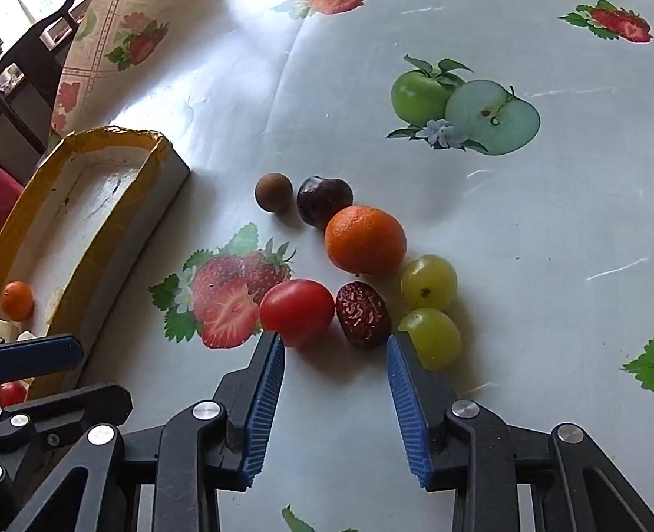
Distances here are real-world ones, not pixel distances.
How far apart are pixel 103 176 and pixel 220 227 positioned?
0.183 meters

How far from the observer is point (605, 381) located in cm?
10.6

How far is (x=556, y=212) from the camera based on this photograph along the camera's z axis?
0.149m

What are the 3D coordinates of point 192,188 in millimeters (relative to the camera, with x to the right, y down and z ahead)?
(-96, -54, 243)

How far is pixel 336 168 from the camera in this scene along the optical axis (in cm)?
20.2

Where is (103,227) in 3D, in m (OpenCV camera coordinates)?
(-0.138, -0.022, 0.193)

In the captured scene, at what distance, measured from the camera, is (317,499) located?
0.409 ft

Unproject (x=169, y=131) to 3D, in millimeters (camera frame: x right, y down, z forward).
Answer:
(-136, -115, 277)

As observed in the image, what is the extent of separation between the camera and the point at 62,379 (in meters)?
0.179

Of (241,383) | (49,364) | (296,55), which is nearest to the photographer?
(241,383)

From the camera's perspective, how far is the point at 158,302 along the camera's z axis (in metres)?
0.206

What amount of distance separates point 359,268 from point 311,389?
5.7cm

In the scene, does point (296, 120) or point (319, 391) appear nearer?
point (319, 391)

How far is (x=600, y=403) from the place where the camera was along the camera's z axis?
0.103 m

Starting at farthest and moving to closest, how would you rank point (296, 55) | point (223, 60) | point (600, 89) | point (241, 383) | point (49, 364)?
1. point (223, 60)
2. point (296, 55)
3. point (600, 89)
4. point (49, 364)
5. point (241, 383)

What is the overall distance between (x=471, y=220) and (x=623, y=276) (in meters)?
0.080

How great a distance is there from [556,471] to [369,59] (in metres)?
0.252

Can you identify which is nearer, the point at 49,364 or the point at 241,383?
the point at 241,383

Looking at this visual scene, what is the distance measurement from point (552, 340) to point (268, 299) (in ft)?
0.396

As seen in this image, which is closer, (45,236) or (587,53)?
(587,53)

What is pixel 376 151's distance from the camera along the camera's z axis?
0.647 feet

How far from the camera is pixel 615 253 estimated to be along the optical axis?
126 millimetres

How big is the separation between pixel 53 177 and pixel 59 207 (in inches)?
1.32
